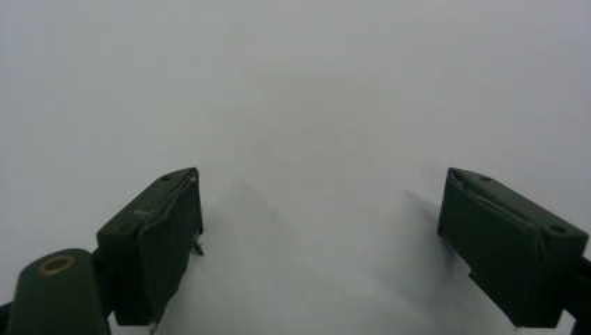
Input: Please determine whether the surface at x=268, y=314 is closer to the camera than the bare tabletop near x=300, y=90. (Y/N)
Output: Y
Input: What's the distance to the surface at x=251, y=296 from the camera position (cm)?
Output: 9.3 cm
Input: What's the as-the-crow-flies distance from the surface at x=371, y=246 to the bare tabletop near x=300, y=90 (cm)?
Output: 7.2 cm
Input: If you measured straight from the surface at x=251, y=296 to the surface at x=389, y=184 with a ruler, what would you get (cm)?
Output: 6.2 cm
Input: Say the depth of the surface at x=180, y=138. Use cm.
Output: 12.0 cm
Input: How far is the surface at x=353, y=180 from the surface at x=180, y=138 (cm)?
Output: 6.9 cm
